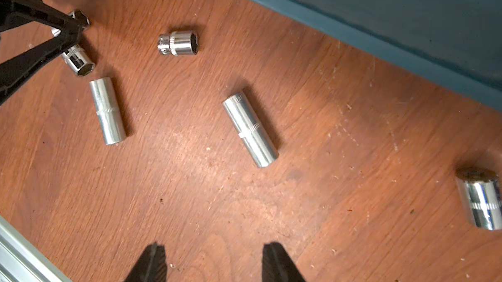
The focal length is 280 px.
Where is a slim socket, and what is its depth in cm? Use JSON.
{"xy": [108, 112], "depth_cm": 21.1}
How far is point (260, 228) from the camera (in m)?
0.201
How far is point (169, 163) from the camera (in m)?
0.216
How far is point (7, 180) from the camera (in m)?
0.271
